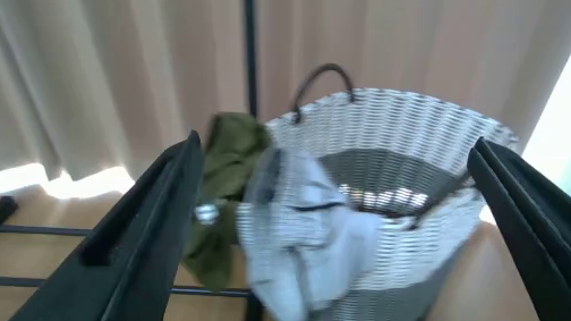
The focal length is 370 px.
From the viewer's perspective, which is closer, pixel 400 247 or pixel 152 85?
pixel 400 247

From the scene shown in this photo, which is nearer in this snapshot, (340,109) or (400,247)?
(400,247)

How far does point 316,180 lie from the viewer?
16.46 inches

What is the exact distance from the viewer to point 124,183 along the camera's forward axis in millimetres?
1078

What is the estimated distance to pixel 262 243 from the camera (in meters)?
0.410

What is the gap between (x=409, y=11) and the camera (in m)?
0.838

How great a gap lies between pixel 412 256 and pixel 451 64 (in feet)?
1.909

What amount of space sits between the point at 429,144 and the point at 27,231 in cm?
96.4

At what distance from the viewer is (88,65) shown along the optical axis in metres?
0.906

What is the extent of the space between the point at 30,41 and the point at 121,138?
30.0cm

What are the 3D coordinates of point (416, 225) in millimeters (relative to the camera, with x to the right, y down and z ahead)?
(157, 77, 421)

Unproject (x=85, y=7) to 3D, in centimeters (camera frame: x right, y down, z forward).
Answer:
(-43.4, -33.4, 82.4)

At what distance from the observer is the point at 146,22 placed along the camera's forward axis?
0.844 metres

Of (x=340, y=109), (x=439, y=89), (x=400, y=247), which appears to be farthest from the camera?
(x=439, y=89)

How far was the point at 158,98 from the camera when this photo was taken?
0.959 m

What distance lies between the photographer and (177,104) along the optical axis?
970 millimetres

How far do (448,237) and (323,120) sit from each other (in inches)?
11.48

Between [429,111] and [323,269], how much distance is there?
0.418 metres

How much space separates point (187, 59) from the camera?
894mm

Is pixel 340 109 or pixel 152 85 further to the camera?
pixel 152 85

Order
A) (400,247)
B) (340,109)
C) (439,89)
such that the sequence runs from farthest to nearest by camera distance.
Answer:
(439,89)
(340,109)
(400,247)

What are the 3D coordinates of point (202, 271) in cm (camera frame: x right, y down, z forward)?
(-12.2, 16.6, 55.2)

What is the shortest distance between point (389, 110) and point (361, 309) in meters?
0.374
